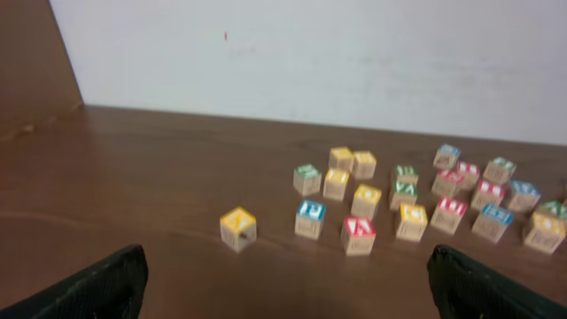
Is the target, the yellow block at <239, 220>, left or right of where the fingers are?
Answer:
Looks like left.
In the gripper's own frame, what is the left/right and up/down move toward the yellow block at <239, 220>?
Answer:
You'd move 2.0 inches left and 5.1 inches down.
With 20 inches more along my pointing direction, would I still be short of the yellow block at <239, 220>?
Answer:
nope
